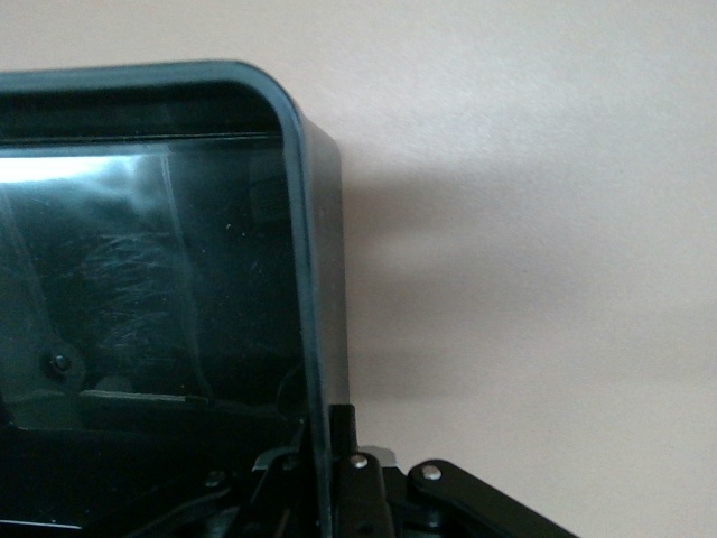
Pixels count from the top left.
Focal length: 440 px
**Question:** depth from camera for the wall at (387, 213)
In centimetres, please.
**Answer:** 20.9 centimetres

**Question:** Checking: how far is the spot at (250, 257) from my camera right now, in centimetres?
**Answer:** 20.3 centimetres

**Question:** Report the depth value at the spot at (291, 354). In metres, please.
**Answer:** 0.217 metres

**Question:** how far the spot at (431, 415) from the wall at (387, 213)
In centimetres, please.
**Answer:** 11.0 centimetres

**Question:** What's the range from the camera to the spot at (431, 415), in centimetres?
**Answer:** 23.0 centimetres

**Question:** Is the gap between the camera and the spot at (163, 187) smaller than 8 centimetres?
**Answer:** no

